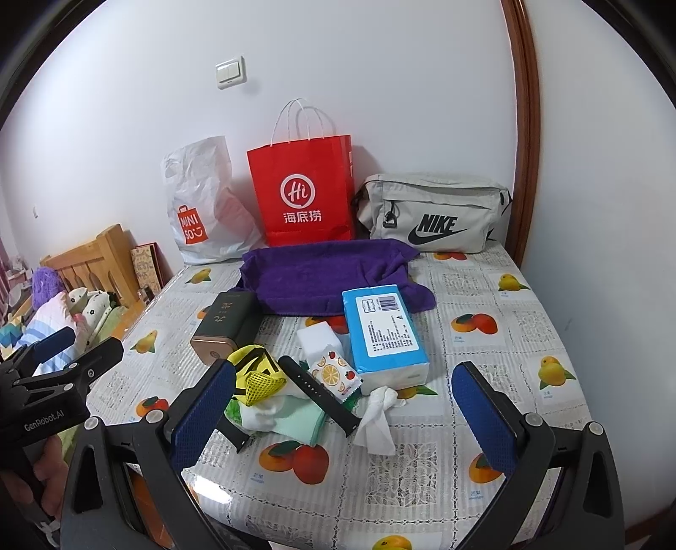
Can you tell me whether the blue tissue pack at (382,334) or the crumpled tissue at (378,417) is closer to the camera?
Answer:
The crumpled tissue
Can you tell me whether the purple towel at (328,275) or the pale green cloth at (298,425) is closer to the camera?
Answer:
The pale green cloth
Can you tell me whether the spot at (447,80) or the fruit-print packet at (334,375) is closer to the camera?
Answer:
The fruit-print packet at (334,375)
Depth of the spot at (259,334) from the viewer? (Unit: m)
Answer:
0.430 m
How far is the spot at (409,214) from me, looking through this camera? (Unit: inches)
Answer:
22.0 in
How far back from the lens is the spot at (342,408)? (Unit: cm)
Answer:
29.2 cm
